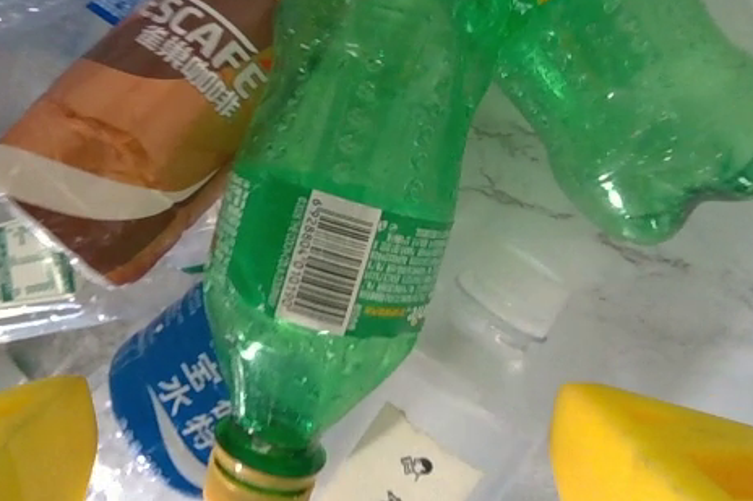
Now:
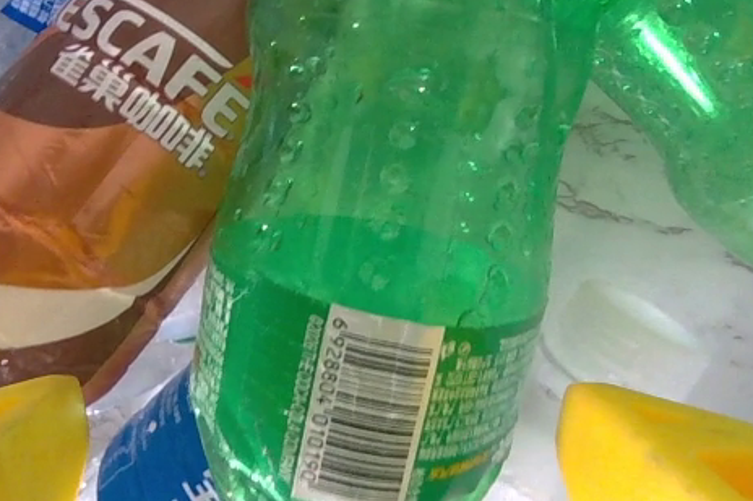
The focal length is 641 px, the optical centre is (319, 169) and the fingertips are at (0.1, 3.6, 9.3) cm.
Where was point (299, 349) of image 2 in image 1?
[289, 218]
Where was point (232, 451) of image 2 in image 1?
[237, 291]
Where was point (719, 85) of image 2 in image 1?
[573, 91]
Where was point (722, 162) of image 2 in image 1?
[578, 147]
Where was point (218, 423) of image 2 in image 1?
[228, 276]
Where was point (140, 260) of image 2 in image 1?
[182, 174]
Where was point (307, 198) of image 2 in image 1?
[303, 126]
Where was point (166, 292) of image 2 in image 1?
[193, 205]
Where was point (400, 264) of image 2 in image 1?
[357, 168]
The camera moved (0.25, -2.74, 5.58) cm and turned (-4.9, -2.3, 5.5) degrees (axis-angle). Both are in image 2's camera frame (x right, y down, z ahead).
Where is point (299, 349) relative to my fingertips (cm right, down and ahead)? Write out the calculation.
In image 1: (289, 218)
Lens distortion: small
Without the rotation = (289, 218) rotated by (4.9, 2.3, -5.5) degrees = (317, 165)
Parallax in y = 165 - 349 = -184 px
Pixels from centre = 165 - 169 = -4 px
Depth = (focal length * move down - pixels from centre * move ahead) / parallax = (641 * (-2.74) - (-4) * 5.58) / (-184) = (-1756.34 - (-22.32)) / (-184) = -1734.02 / (-184) = 9.4 cm
Right of the camera = (x - centre x) * depth / focal length = (299 - 319) * 9.4 / 641 = -0.3 cm
Down from the camera = (y - centre y) * depth / focal length = (349 - 169) * 9.4 / 641 = 2.6 cm
From the fingertips = (right, down, depth) - fingertips = (-0.3, 2.6, 9.4) - (0.1, 3.6, 9.3) = (-0.4, -1.0, 0.1) cm
If I closed now, would that point be between the fingertips? maybe
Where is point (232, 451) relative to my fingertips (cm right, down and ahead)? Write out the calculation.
In image 1: (237, 291)
Lens distortion: small
Without the rotation = (237, 291) rotated by (4.9, 2.3, -5.5) degrees = (273, 241)
Parallax in y = 241 - 451 = -210 px
Pixels from centre = 241 - 169 = 72 px
Depth = (focal length * move down - pixels from centre * move ahead) / parallax = (641 * (-2.74) - 72 * 5.58) / (-210) = (-1756.34 - 401.76) / (-210) = -2158.1 / (-210) = 10.3 cm
Right of the camera = (x - centre x) * depth / focal length = (232 - 319) * 10.3 / 641 = -1.4 cm
Down from the camera = (y - centre y) * depth / focal length = (451 - 169) * 10.3 / 641 = 4.5 cm
From the fingertips = (right, down, depth) - fingertips = (-1.4, 4.5, 10.3) - (0.1, 3.6, 9.3) = (-1.5, 0.9, 1.0) cm
If I closed now, would that point be between the fingertips? maybe
